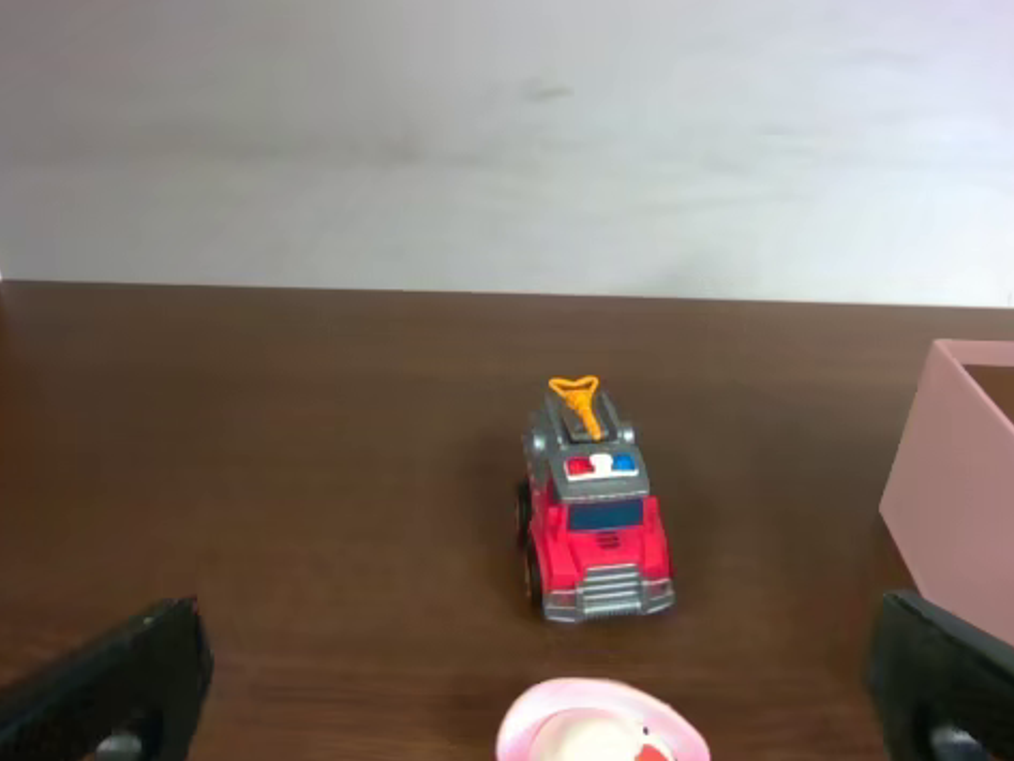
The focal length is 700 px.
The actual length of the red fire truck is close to 112 mm.
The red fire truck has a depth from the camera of 297 mm.
